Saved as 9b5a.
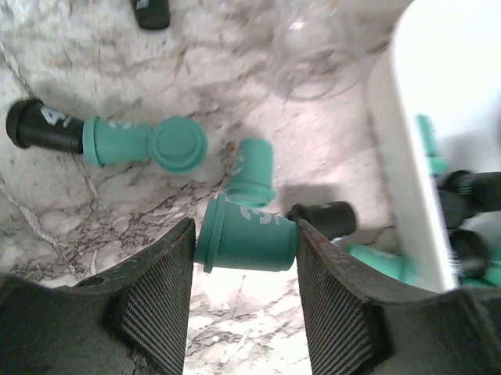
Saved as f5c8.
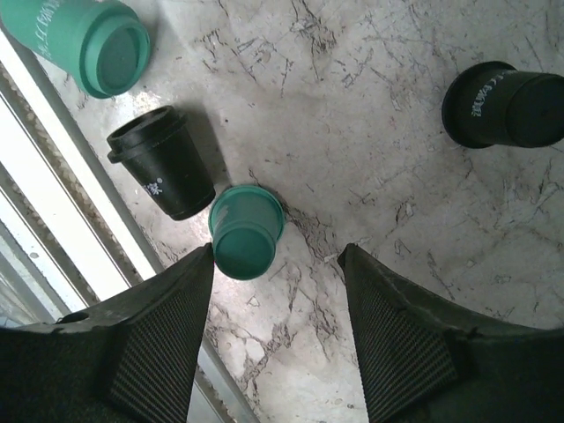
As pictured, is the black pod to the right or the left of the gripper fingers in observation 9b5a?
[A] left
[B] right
[A] left
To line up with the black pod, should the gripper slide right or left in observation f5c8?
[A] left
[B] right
[B] right
